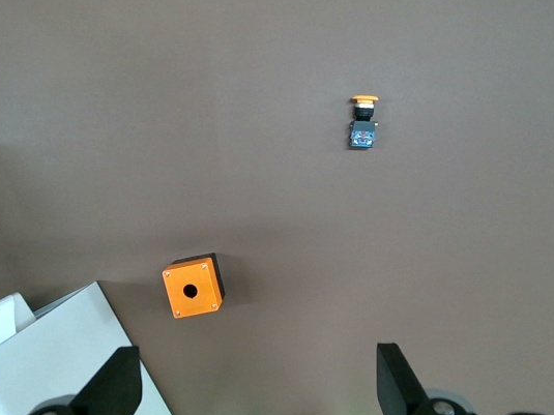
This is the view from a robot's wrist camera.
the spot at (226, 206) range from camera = 654 mm
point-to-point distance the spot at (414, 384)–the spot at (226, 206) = 552 mm
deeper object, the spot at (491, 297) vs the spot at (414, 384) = The spot at (491, 297)
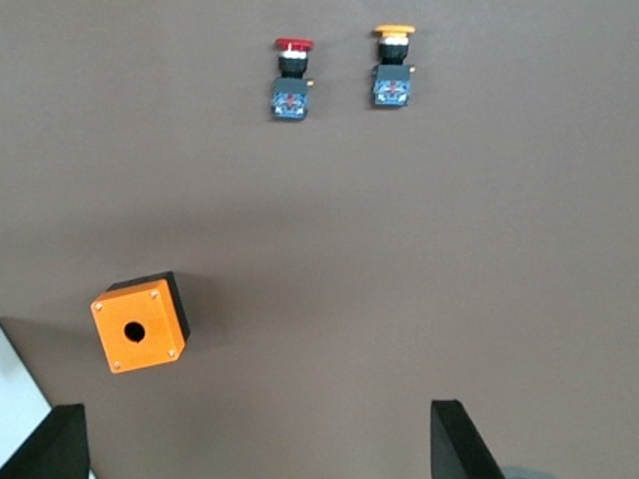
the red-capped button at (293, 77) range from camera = 571 mm
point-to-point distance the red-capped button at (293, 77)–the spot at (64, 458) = 485 mm
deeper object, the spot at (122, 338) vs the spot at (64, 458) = The spot at (122, 338)
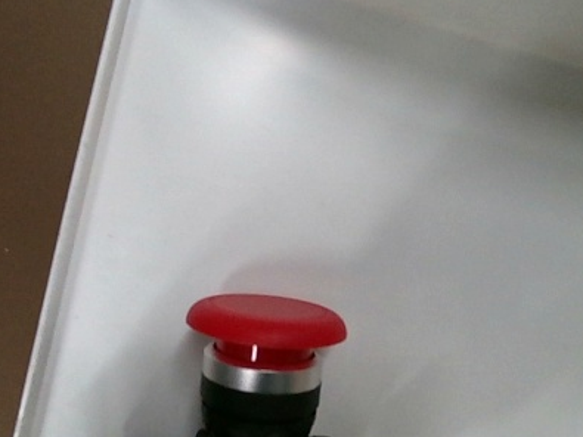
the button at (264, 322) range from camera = 129 mm
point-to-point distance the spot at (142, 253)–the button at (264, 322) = 47 mm
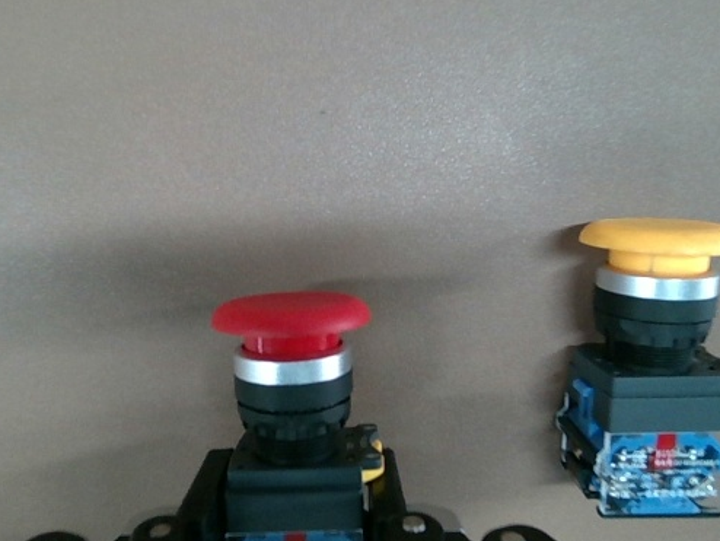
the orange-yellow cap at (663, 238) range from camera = 140 mm
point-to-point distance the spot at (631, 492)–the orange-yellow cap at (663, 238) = 65 mm
